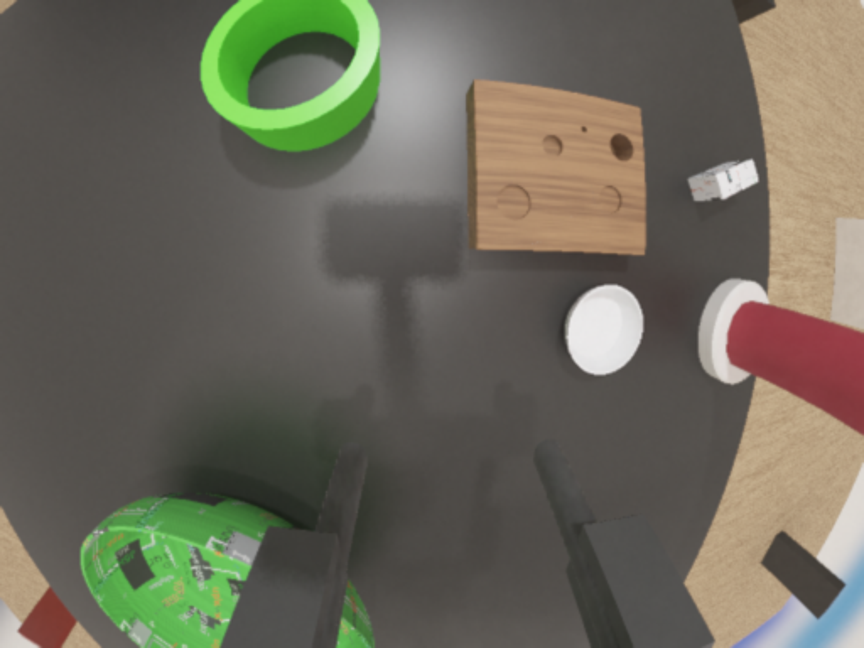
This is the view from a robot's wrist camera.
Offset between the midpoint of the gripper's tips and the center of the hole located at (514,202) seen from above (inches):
4.5 in
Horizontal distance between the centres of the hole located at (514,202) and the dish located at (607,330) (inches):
4.0 in
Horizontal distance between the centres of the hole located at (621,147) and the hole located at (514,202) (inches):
3.3 in
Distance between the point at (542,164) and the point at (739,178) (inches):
6.6 in
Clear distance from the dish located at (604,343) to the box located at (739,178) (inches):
4.1 in
